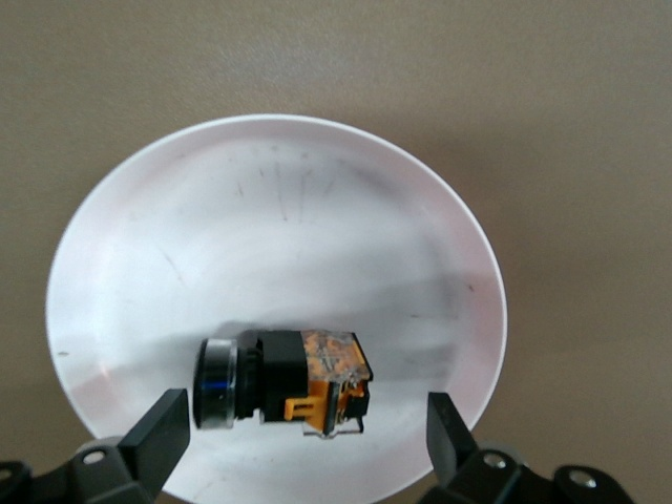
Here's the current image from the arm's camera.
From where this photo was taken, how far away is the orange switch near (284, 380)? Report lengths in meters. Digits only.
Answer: 0.152
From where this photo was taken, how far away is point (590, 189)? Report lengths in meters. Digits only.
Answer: 0.169
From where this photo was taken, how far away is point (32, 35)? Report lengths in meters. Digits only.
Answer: 0.144
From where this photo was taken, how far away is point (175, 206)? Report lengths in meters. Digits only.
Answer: 0.160
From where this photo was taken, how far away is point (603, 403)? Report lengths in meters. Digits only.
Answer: 0.204
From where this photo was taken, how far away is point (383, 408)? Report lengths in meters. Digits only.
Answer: 0.195
